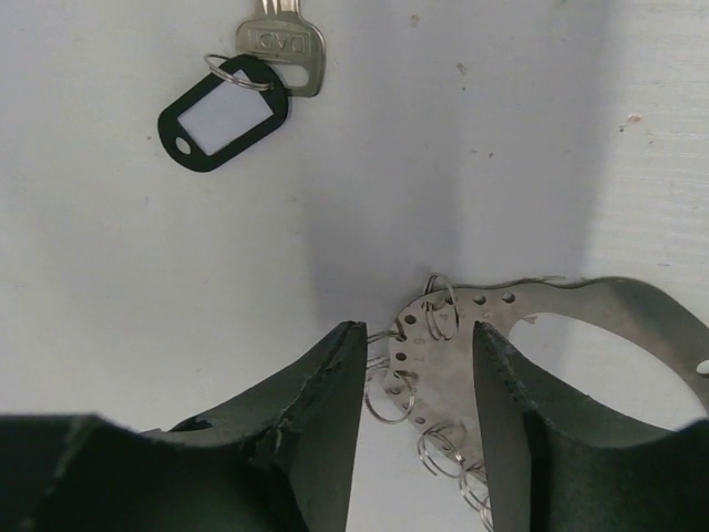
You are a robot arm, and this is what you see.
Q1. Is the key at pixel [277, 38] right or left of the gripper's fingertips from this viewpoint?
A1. left

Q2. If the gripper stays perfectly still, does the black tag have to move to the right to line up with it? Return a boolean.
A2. true

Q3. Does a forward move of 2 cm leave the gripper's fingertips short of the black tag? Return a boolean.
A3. true

